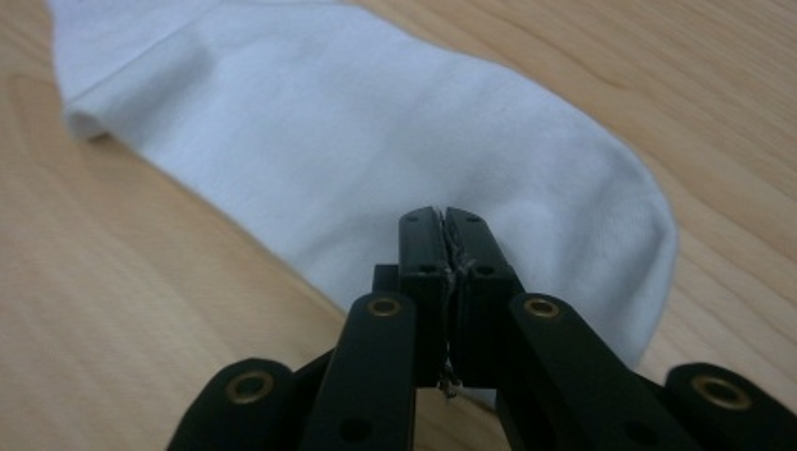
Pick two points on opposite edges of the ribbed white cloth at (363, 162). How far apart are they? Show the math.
True size ~ 19.8 cm
Edges: (55, 36), (665, 287)
Size in the image = sqrt((665 - 55)**2 + (287 - 36)**2) = 660 px
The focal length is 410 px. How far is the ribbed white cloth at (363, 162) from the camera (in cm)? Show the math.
Distance from the camera = focal length * true size / size in the image = 410 * 19.8 / 660 = 12.3 cm
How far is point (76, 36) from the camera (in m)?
0.13
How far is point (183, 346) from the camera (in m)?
0.11
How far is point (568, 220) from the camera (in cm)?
9.8
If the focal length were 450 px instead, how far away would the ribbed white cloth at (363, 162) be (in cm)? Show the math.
Distance from the camera = focal length * true size / size in the image = 450 * 19.8 / 660 = 13.5 cm
